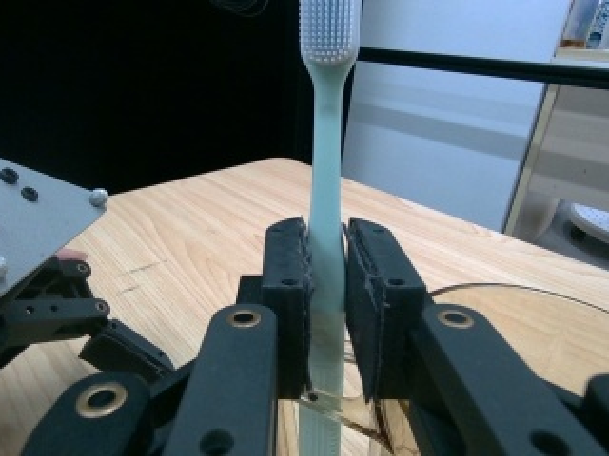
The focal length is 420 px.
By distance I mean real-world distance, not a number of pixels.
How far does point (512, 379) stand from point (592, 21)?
150.9 centimetres

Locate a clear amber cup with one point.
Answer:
(552,318)

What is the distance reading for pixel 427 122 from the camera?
1.506 m

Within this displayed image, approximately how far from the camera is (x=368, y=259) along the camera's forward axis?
8.9cm

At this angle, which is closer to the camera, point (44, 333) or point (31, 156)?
point (44, 333)

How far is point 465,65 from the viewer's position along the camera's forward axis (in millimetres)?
1070

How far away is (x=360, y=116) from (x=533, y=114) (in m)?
0.631

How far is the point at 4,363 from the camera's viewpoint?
0.566 ft

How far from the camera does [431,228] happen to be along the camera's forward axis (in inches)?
15.76

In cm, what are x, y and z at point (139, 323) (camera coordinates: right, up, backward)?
(-10.1, -5.9, -25.0)

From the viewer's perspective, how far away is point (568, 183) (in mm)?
1283

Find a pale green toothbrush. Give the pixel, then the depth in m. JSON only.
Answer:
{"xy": [324, 179], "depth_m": 0.105}

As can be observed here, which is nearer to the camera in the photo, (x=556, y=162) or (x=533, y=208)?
(x=556, y=162)

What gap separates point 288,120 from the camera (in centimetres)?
157.6

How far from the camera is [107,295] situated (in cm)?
27.3

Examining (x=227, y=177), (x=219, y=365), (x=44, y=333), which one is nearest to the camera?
(x=219, y=365)

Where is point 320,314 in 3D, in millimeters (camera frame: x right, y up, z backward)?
(4, -21, -102)

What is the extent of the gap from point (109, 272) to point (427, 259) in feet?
0.817

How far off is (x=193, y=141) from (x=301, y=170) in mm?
1036
